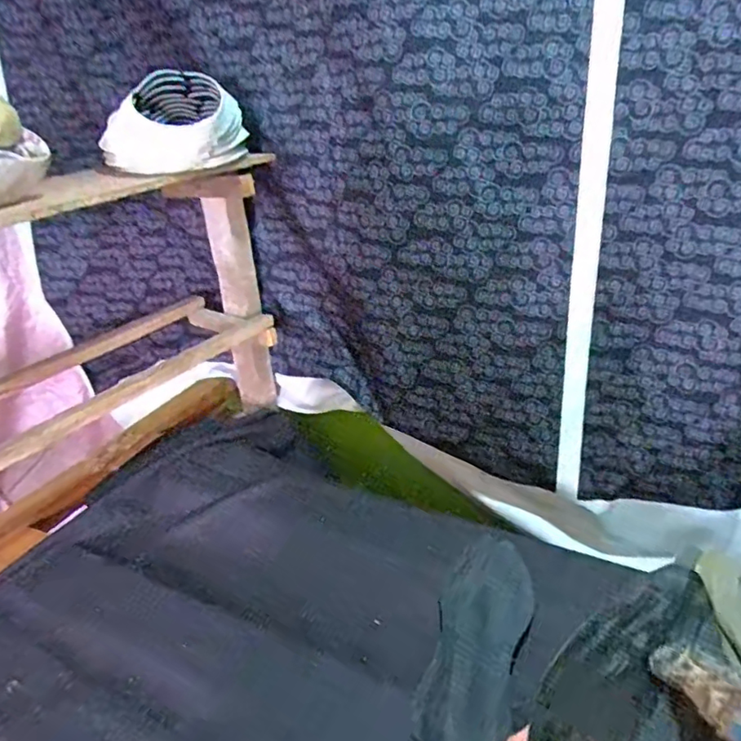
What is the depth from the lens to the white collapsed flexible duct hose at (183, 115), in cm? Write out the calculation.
Edge pixels: (102, 134), (249, 134)
Actual span across the view ≈ 19.6 cm
Apparent span = 249 - 102 = 147 px
Focal length ≈ 570 px
Distance from the camera = focal length * actual span / apparent span = 570 * 19.6 / 147 = 76.0 cm
